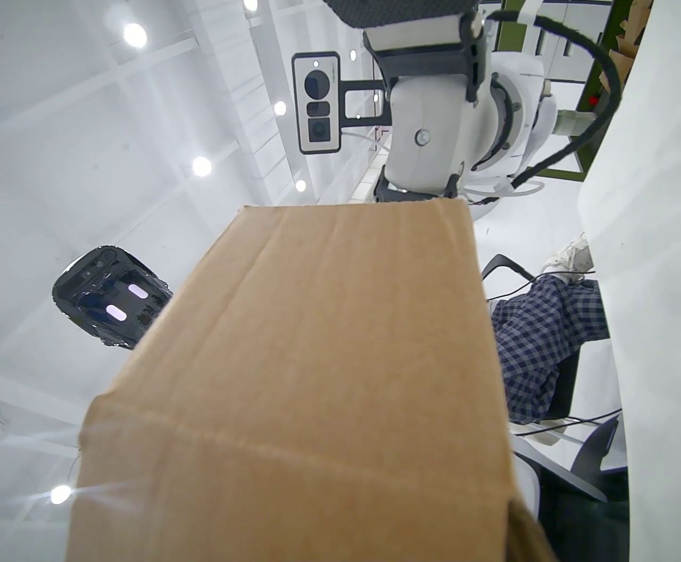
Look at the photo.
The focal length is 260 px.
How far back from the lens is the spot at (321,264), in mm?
81 millimeters

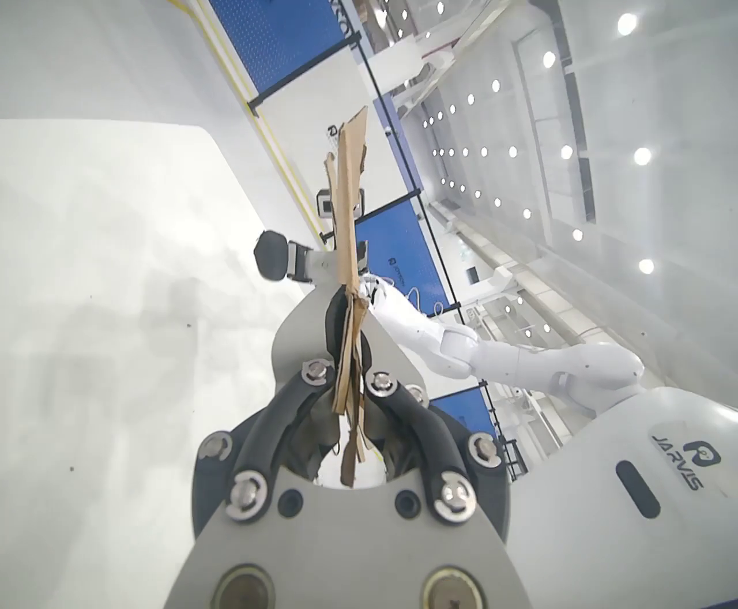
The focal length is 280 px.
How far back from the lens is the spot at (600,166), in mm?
3612 millimeters

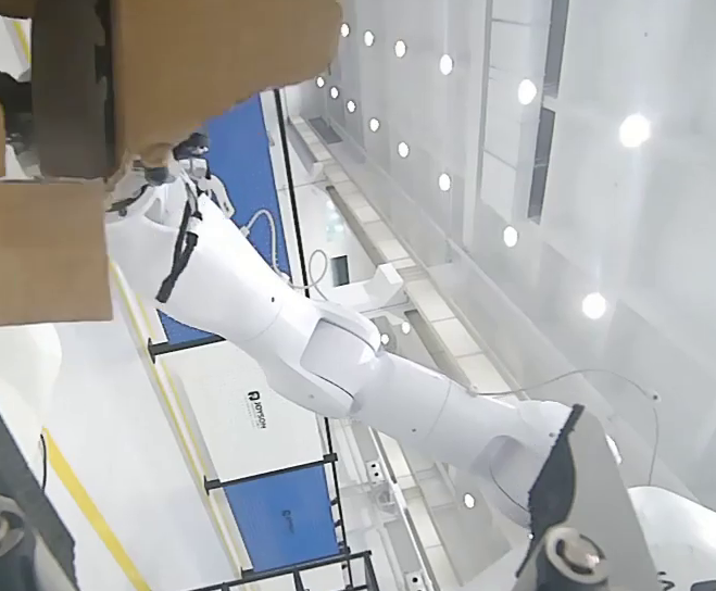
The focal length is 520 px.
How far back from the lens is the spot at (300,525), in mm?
3792 millimeters

